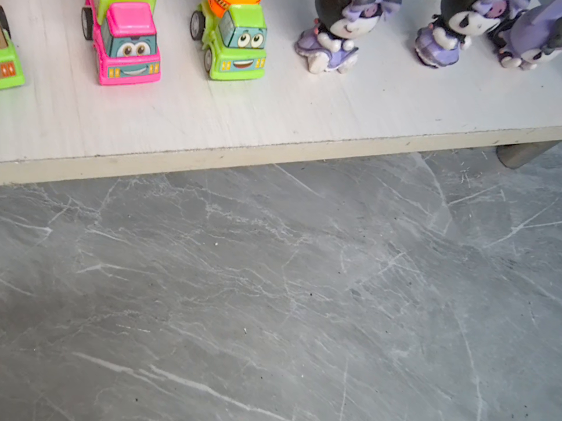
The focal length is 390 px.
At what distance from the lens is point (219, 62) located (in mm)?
198

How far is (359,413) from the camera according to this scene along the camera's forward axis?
23.5 cm

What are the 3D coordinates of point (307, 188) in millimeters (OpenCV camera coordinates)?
(15, -14, 296)

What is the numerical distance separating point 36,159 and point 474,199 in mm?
337

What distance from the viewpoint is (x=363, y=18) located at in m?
0.225

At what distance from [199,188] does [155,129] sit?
7.9 cm

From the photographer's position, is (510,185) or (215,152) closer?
(215,152)

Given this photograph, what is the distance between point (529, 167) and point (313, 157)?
277 mm

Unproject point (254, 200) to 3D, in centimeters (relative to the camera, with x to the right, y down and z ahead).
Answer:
(-2.0, -0.6, 27.0)

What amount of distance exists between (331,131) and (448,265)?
0.153m

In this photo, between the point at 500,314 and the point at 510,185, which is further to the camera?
the point at 510,185

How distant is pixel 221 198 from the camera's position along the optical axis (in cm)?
25.9

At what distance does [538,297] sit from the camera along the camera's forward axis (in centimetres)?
35.0

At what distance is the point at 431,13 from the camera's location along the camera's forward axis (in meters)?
0.333

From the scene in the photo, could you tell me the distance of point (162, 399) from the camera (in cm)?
18.5

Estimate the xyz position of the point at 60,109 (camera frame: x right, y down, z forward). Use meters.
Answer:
(-0.098, -0.043, 0.161)

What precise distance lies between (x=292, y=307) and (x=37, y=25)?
0.200 metres

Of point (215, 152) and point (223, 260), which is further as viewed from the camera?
point (223, 260)

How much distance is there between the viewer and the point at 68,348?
0.571ft

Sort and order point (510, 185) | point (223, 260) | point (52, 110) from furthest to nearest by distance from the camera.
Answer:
point (510, 185) → point (223, 260) → point (52, 110)

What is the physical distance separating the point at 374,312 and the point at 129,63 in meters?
0.205

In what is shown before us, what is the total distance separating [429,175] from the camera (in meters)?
0.361

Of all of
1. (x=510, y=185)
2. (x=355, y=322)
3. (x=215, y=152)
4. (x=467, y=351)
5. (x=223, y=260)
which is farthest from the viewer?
(x=510, y=185)
